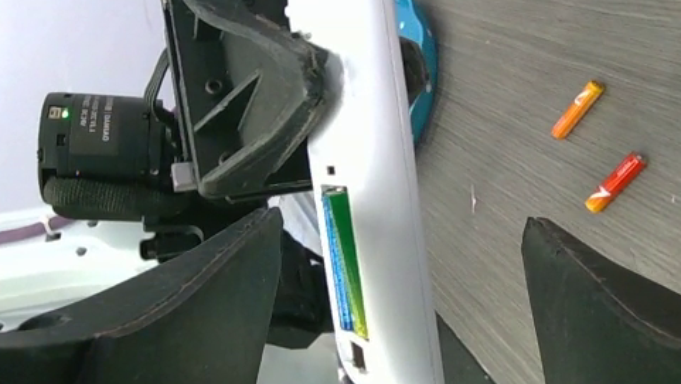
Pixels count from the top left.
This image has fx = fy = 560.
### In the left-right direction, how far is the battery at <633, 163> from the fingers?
4.9 inches right

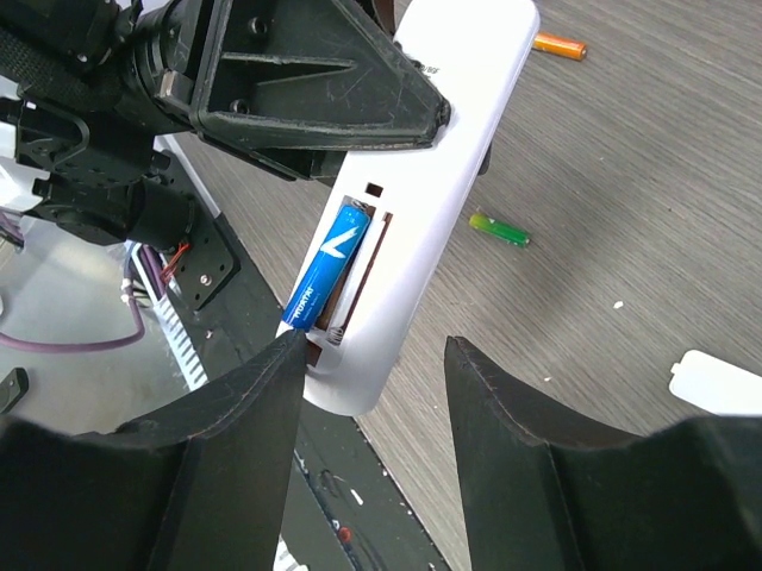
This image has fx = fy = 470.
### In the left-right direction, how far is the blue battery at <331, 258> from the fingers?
0.5 inches left

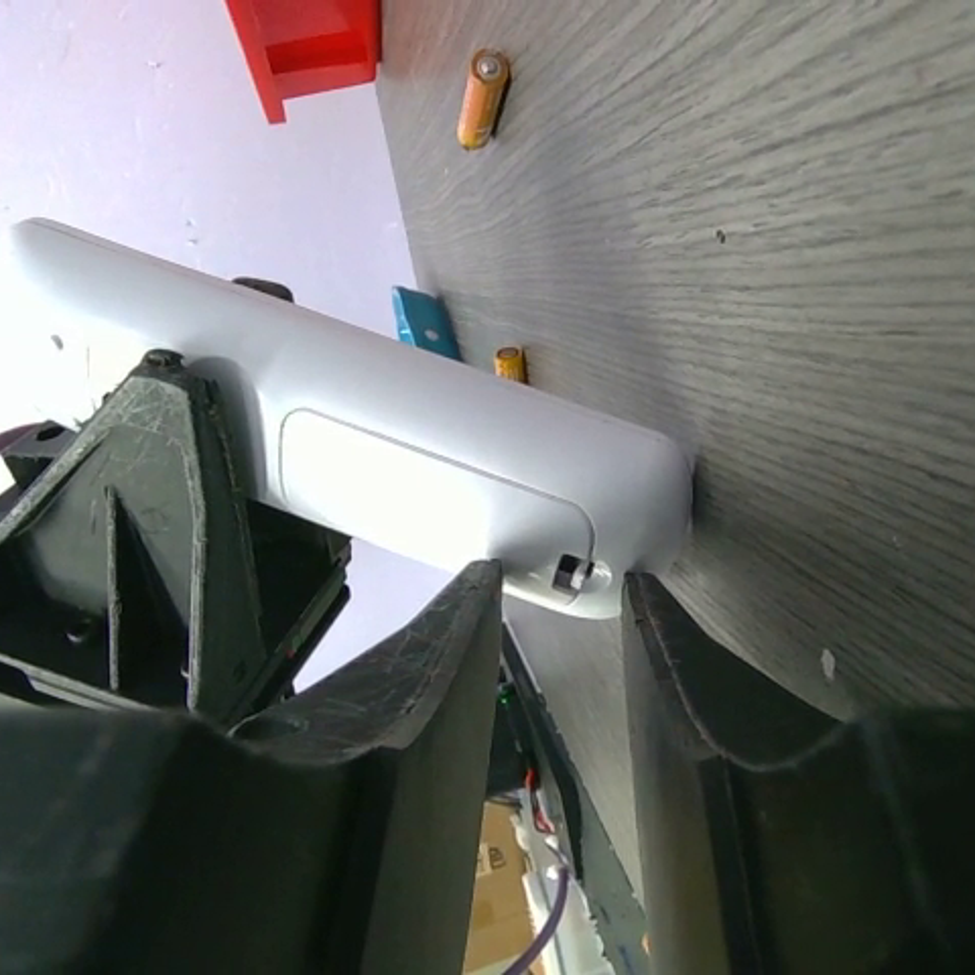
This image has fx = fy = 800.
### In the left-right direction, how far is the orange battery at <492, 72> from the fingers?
0.7 inches left

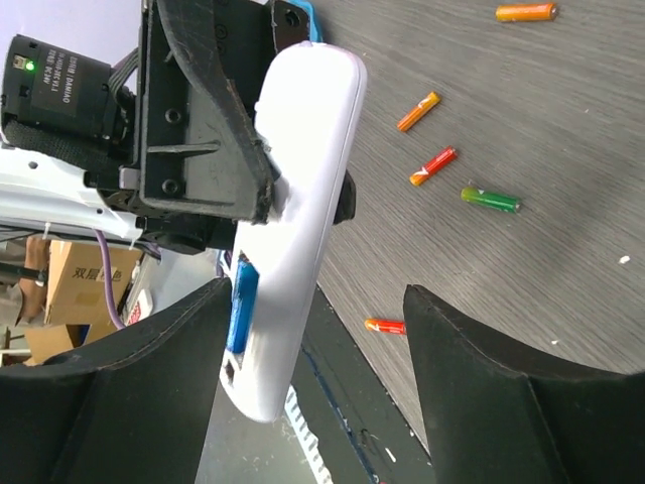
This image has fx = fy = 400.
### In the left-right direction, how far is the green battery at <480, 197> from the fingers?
4.5 inches right

